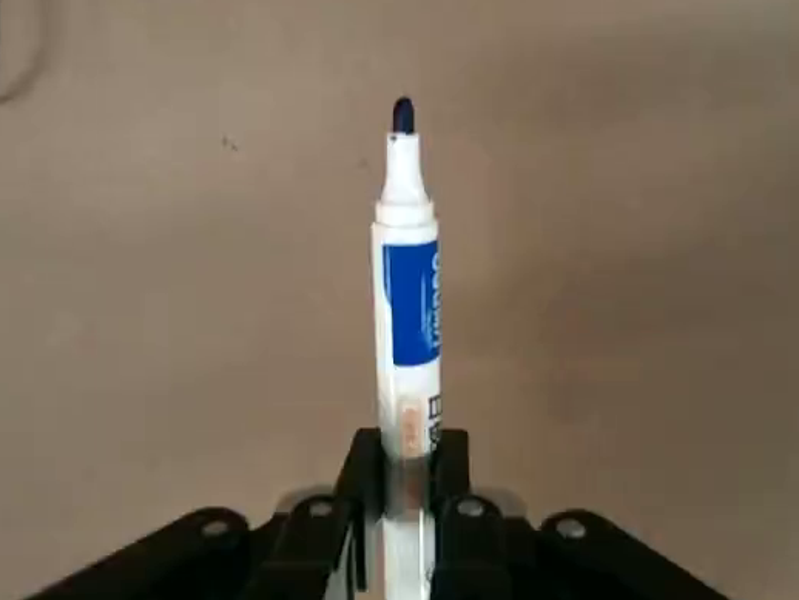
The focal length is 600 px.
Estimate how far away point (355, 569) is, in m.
0.117
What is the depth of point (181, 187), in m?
0.241
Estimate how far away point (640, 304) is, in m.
0.245
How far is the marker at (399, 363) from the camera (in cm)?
13.5
